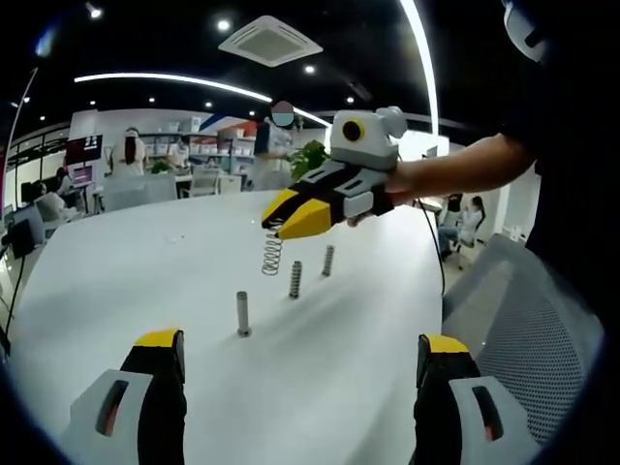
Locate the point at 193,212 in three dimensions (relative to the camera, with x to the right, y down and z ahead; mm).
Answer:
(-452, -105, 720)

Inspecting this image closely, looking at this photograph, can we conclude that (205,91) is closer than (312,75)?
No

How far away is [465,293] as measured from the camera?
0.953ft

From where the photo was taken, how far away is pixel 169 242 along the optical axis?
0.429m

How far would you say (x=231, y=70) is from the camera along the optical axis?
279.2 centimetres

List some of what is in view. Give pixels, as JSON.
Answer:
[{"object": "spring", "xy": [272, 252]}]

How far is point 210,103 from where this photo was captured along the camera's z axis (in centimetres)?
370.2

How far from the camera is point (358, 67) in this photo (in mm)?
2567

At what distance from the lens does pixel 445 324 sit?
30.4 centimetres

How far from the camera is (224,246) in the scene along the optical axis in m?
0.451

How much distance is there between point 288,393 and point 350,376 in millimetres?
66

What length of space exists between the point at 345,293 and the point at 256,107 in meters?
5.743

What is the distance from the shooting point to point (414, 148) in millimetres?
4171

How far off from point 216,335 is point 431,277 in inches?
16.95

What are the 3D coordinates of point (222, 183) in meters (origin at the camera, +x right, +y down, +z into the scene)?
(-1.293, -0.849, 2.862)

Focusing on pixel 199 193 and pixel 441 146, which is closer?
pixel 199 193

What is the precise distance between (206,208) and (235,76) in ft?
13.333

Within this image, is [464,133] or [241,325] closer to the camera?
[241,325]
